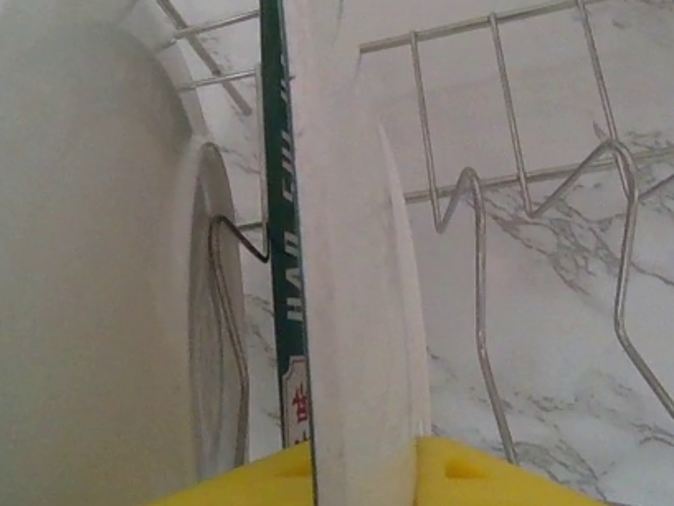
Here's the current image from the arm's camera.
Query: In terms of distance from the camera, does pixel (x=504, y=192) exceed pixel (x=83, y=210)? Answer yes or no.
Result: yes
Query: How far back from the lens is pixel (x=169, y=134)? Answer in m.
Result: 0.14 m
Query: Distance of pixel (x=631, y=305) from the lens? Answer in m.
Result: 0.21 m
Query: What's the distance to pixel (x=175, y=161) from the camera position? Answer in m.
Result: 0.14 m
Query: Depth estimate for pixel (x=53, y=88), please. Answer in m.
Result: 0.10 m
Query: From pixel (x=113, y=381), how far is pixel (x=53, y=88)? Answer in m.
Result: 0.05 m
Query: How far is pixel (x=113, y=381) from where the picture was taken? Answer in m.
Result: 0.10 m
